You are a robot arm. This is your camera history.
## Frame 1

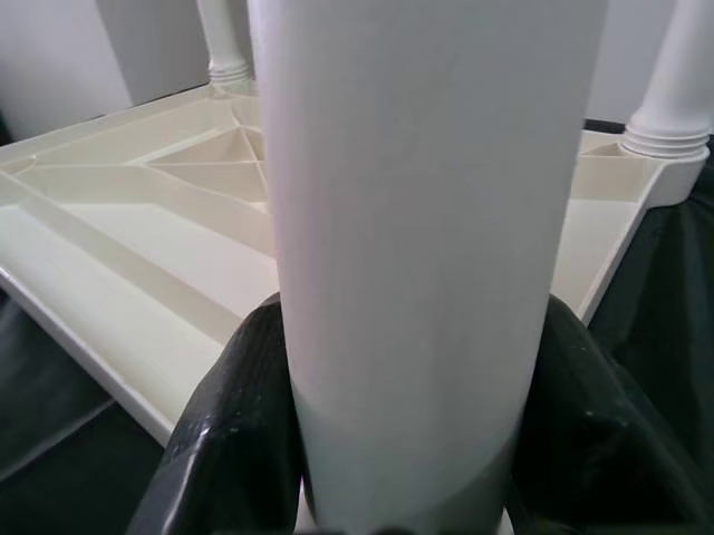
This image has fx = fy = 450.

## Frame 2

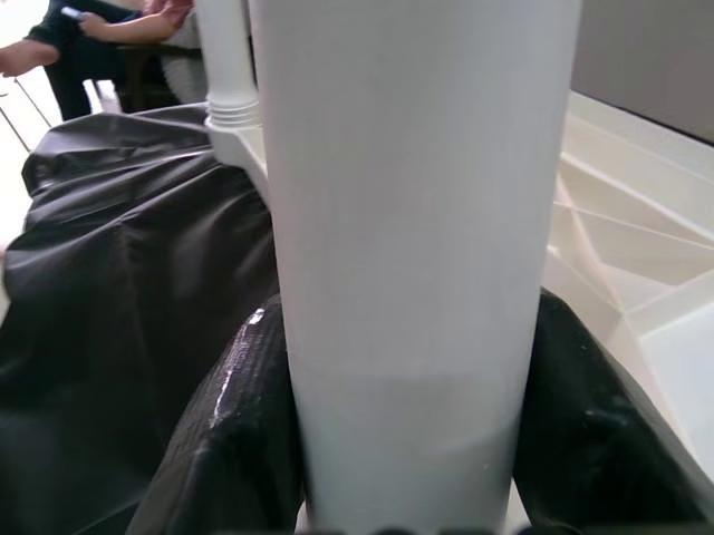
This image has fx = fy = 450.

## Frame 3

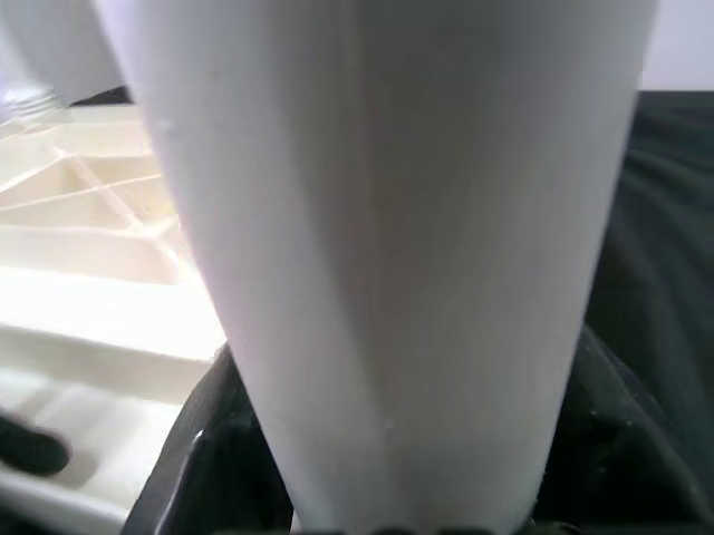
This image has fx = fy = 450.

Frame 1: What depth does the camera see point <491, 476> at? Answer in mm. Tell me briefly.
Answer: Point <491, 476> sits about 64mm away.
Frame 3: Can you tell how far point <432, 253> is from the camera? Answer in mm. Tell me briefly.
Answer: 46mm, roughly.
